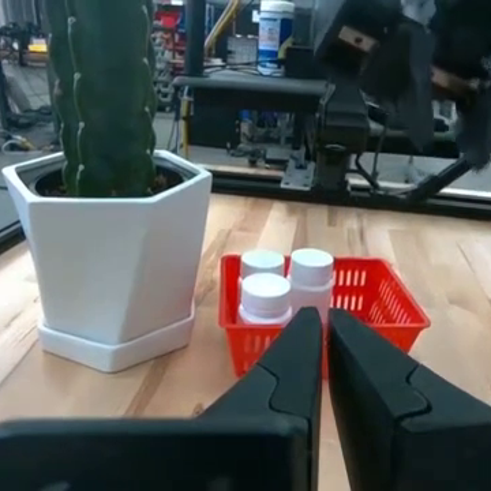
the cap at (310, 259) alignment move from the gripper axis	1.0 cm right; 8.0 cm down
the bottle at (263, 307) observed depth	34.1 cm
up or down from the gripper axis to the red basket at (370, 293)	down
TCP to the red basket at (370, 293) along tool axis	28.6 cm
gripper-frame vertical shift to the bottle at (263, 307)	10.3 cm down
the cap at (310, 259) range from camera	37.3 cm
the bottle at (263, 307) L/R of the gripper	left
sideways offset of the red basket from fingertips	7.0 cm right
